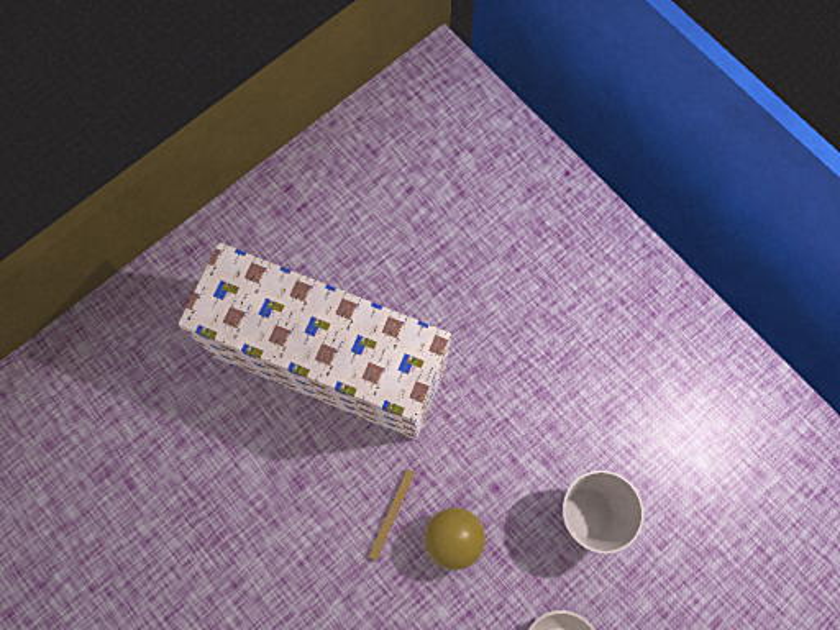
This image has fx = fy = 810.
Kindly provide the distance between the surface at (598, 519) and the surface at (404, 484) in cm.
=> 22.3 centimetres
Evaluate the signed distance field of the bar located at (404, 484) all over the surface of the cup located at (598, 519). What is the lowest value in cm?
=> 16.9 centimetres
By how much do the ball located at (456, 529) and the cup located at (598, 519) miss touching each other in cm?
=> 8.6 centimetres
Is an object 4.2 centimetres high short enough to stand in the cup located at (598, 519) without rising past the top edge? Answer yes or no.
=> Yes
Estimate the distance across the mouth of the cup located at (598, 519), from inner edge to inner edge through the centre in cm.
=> 7.9 centimetres
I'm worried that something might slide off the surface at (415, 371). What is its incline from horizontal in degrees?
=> 0 deg
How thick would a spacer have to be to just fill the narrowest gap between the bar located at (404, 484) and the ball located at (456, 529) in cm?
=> 4.0 centimetres
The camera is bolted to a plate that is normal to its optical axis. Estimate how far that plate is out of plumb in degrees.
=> 75 deg
